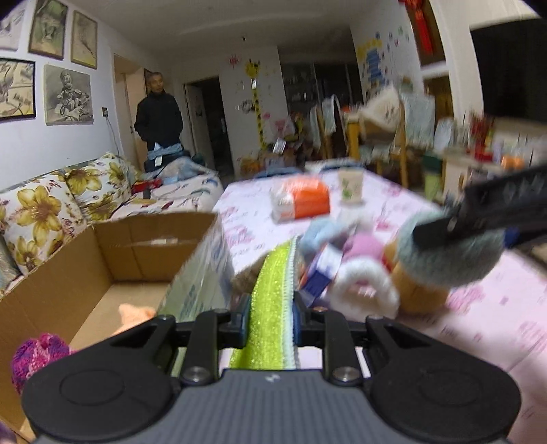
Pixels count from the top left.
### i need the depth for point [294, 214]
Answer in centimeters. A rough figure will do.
51 centimeters.

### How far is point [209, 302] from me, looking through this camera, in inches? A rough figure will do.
8 inches.

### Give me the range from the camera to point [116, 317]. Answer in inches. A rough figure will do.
10 inches.

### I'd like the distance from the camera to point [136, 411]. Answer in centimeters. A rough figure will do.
4 centimeters.

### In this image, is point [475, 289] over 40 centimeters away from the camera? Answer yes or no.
No.

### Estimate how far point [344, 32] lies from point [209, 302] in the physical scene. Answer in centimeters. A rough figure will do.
421 centimeters.

